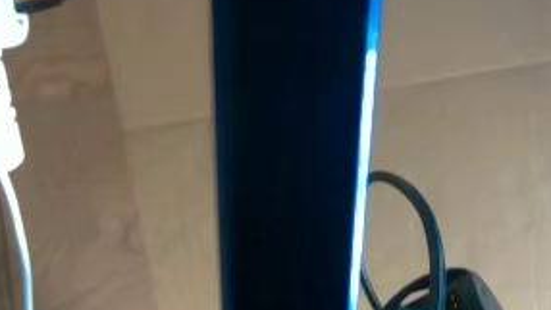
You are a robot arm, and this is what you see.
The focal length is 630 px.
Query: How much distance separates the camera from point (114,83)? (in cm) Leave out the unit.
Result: 97.0
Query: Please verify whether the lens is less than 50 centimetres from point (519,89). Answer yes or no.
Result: no
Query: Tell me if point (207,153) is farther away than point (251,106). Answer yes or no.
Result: yes
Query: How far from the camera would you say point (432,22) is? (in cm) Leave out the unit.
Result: 91.5
